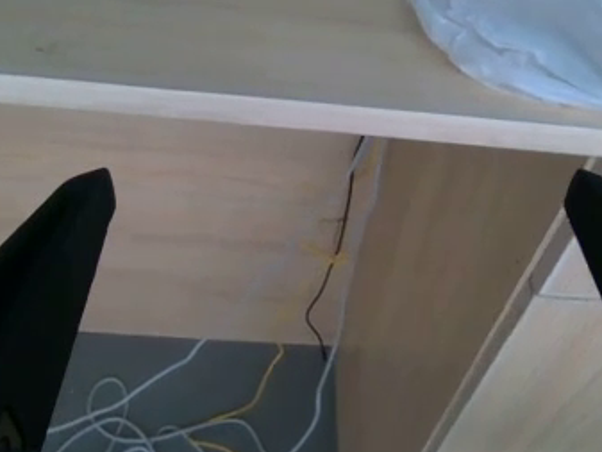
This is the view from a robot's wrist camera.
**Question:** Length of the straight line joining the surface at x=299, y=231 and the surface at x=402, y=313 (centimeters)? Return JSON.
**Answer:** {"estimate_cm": 31.4}

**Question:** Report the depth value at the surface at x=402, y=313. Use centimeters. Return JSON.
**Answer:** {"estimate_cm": 77.5}

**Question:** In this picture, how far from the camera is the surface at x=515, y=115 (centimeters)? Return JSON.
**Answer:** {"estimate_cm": 33.7}

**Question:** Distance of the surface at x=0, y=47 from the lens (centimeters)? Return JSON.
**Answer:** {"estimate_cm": 33.0}

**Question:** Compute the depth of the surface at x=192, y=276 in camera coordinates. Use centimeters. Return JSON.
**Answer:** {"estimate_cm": 111.9}

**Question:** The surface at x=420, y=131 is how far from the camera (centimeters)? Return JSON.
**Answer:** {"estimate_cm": 33.3}

